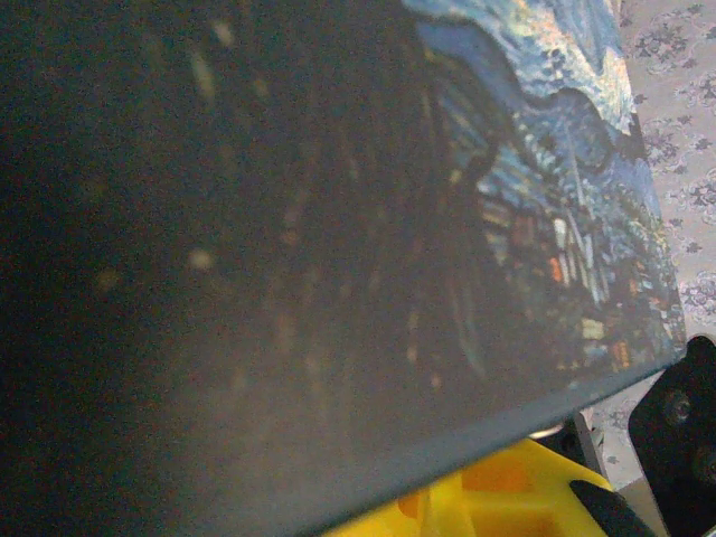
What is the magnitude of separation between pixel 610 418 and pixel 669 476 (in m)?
0.542

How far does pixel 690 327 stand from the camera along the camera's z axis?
514 mm

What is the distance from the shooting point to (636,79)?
0.519 meters

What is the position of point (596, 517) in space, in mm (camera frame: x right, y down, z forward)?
(29, 31, 54)

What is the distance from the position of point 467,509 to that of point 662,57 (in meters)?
0.617

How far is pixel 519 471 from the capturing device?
0.210 ft

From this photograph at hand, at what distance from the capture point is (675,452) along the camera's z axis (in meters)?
0.116

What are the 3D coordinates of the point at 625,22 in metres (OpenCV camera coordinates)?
(0.313, -0.294, 0.518)

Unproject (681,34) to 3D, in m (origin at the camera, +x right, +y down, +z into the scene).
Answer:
(0.356, -0.263, 0.486)

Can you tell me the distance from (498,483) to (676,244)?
0.573 meters

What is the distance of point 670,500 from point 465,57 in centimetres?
12.5

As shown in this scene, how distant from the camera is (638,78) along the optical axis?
0.518 meters

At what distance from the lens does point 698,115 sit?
485mm

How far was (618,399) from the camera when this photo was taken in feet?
1.867

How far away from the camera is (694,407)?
4.46 inches

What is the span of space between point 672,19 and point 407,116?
2.013 feet

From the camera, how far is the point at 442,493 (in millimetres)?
57
